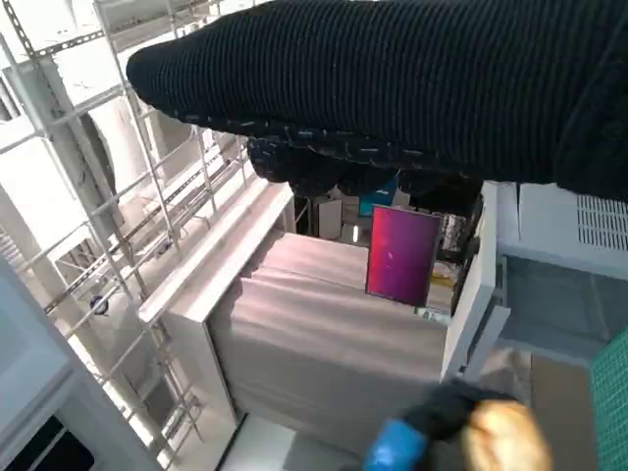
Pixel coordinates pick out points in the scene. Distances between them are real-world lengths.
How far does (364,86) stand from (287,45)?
0.60 inches

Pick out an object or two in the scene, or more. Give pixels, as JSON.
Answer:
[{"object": "bread", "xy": [500, 436]}]

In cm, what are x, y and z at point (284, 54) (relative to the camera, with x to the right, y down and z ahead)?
(-0.5, -3.1, 6.8)

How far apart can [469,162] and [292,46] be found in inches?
1.40

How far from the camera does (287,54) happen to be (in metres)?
0.07

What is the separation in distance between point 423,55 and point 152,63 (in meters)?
0.05

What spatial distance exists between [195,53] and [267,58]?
16mm

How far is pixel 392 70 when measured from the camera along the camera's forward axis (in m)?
0.06

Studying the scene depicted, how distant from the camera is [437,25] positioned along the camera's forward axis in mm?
61

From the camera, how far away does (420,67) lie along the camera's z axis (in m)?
0.06

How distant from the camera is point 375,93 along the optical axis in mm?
65

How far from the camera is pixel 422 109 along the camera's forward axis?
63mm

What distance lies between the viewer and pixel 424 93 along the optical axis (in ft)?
0.20

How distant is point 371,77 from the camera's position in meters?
0.06

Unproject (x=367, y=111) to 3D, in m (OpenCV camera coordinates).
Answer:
(0.009, -0.021, 0.067)
